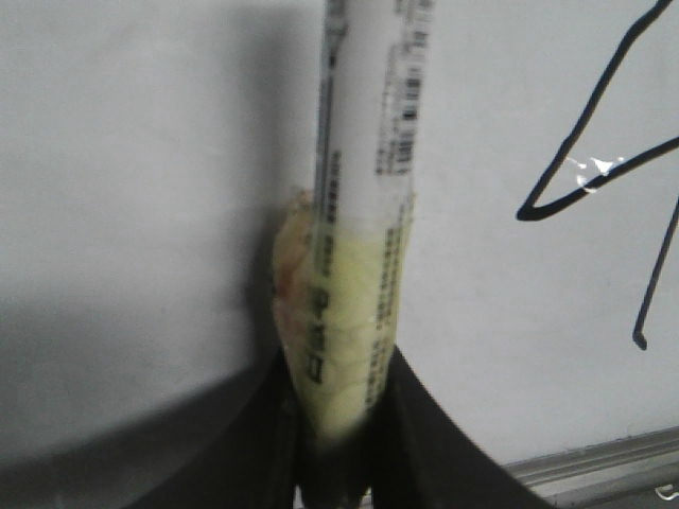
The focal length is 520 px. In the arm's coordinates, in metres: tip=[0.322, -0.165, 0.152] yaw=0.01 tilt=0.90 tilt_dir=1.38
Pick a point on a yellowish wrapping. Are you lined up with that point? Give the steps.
Yellowish wrapping: pixel (340, 318)
Where the gripper would land, going straight down: (338, 382)
Offset right in the image ≈ -0.010 m
Offset up in the image ≈ 0.002 m
Image right, in the arm's axes = (cos(yaw), sin(yaw)) = (cos(0.01), sin(0.01)) = (1.000, 0.010)
Image up, in the arm's axes = (-sin(yaw), cos(yaw)) = (-0.010, 1.000)
Move = offset right · image right + offset up · image up = -0.010 · (1.000, 0.010) + 0.002 · (-0.010, 1.000) = (-0.010, 0.002) m
New position = tip + move = (0.322, -0.165) + (-0.010, 0.002) = (0.312, -0.163) m
Distance to move = √((-0.010)² + 0.002²) = 0.010 m
Lined up (within 0.02 m)? 0.010 < 0.02, so yes
